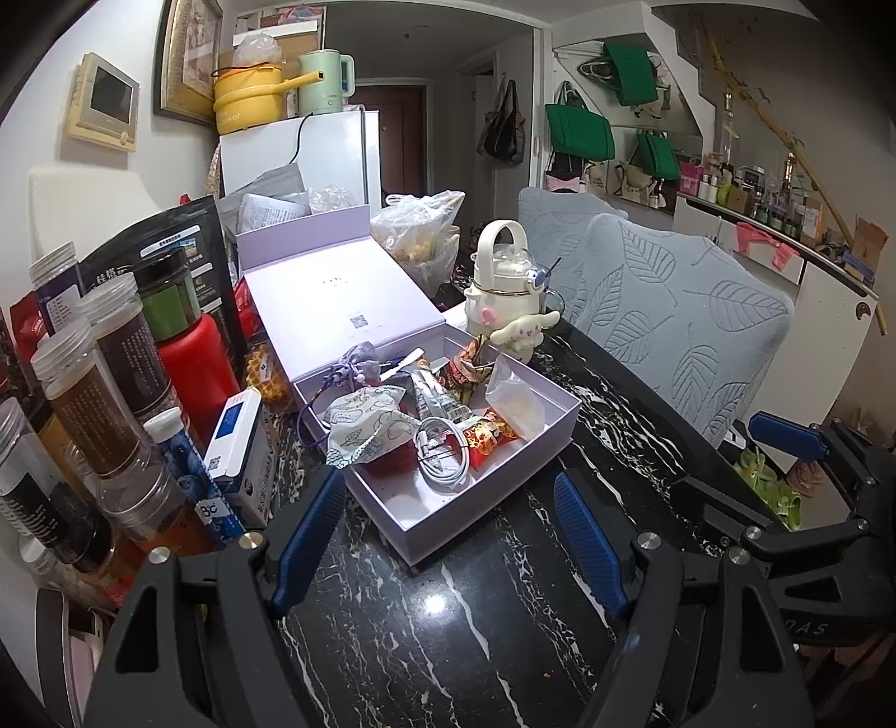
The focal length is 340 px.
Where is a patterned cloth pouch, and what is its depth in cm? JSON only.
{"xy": [368, 425], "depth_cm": 26.7}
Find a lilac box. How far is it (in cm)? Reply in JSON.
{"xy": [325, 287], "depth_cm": 44.4}
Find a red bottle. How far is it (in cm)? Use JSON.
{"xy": [194, 357], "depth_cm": 26.3}
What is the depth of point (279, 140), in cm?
75.6
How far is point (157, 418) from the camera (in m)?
0.178
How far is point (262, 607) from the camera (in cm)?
5.1
